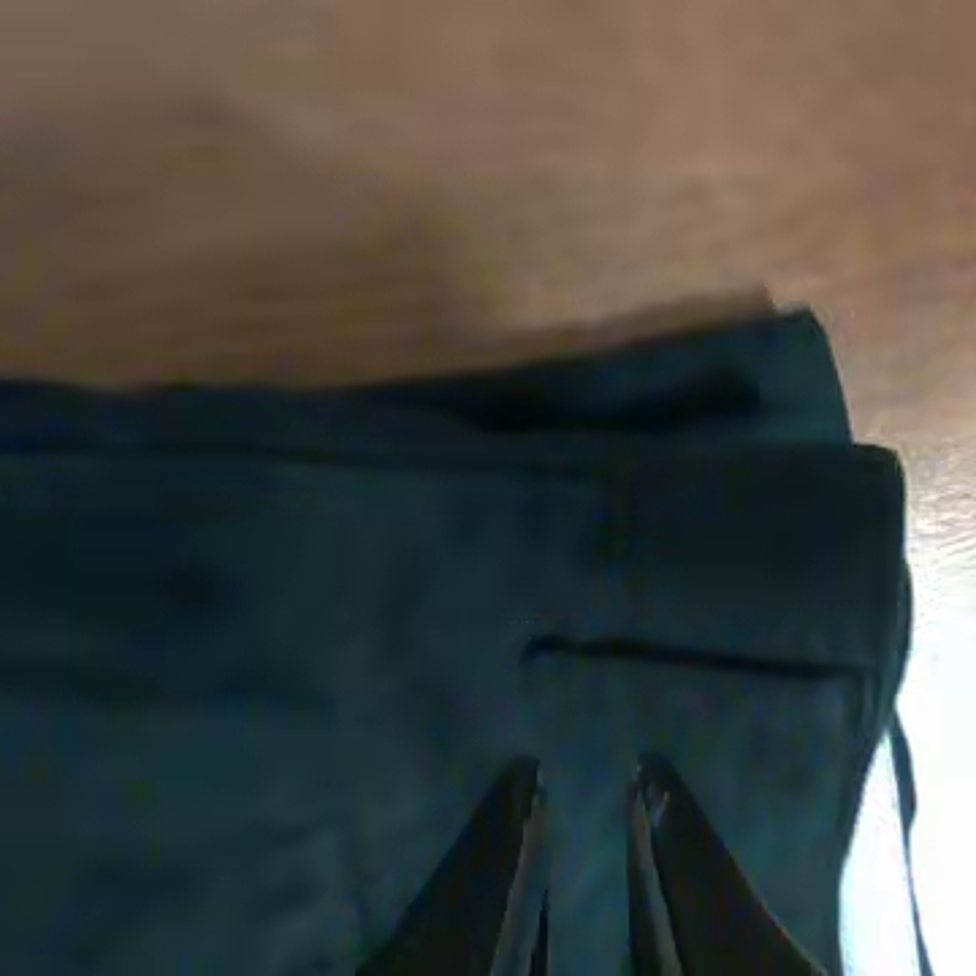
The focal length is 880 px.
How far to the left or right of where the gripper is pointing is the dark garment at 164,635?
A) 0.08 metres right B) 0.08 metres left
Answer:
B)
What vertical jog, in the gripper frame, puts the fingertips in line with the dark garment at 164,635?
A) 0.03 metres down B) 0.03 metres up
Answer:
A)
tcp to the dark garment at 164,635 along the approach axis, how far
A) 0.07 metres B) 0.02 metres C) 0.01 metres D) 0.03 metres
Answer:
A)
